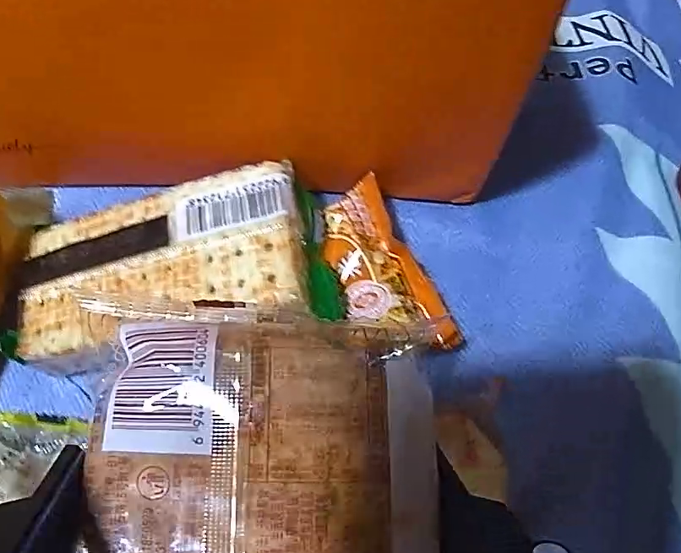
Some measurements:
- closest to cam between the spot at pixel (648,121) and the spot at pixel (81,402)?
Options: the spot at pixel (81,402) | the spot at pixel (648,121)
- the spot at pixel (81,402)
